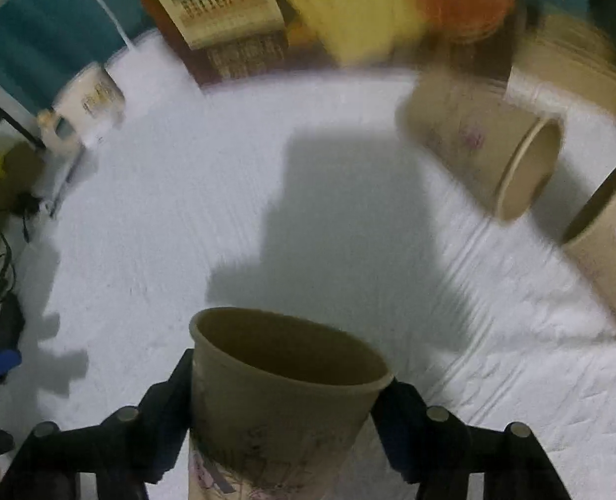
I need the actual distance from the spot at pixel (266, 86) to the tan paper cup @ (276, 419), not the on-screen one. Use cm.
30.4 centimeters
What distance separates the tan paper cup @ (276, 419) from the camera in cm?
6.8 centimeters
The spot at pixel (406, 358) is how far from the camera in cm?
14.5 centimeters
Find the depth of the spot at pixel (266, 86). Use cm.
28.2 centimeters
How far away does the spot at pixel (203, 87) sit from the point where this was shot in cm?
30.8 centimeters
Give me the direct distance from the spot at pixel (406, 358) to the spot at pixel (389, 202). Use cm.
9.6 centimeters
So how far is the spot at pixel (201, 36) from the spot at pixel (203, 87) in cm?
7.5 centimeters
